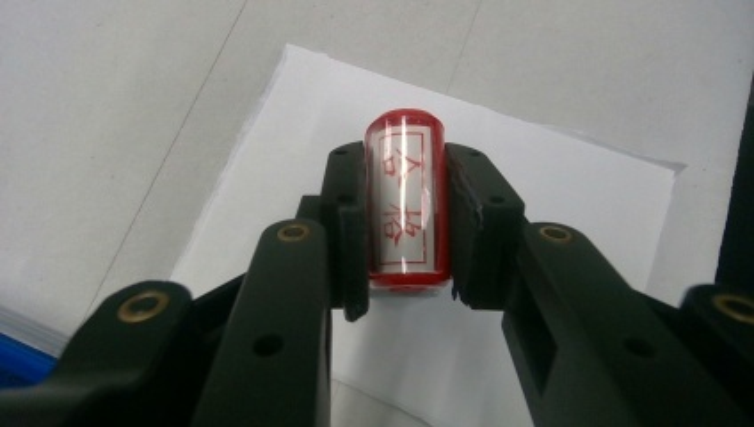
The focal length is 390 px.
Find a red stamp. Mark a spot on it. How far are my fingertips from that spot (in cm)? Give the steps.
Where the fingertips would meet: at (394, 196), depth ≈ 10.8 cm
Red stamp: at (406, 201), depth ≈ 10.0 cm
Forward = object depth - fingertip depth = 10.0 - 10.8 = -0.8 cm
Right of the fingertips ≈ 0.3 cm
Down from the fingertips ≈ 0.2 cm
Straight-line distance = sqrt(forward^2 + right^2 + down^2) = sqrt((-0.8)^2 + 0.3^2 + 0.2^2) = 0.9 cm
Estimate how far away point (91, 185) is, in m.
0.144
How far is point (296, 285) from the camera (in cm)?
6.4
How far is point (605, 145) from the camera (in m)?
0.143
